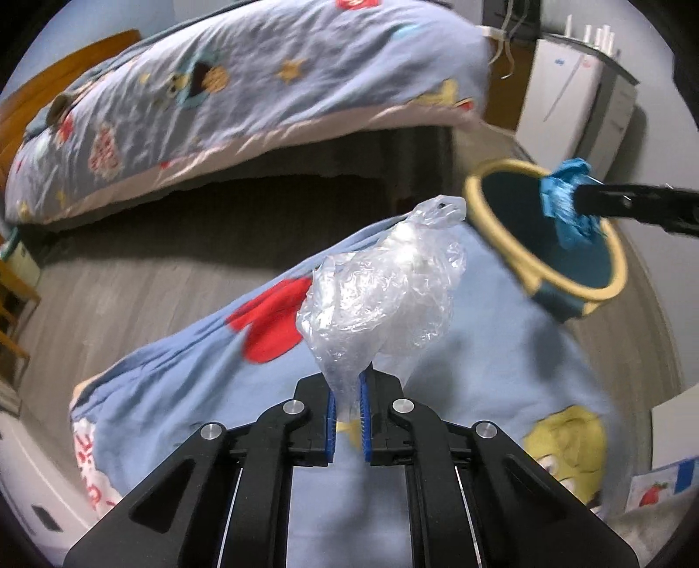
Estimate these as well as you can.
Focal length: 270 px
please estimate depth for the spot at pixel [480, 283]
around 23.4 centimeters
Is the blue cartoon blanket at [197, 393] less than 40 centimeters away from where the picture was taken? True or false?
true
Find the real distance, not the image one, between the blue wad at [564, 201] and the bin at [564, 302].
around 13.5 centimeters
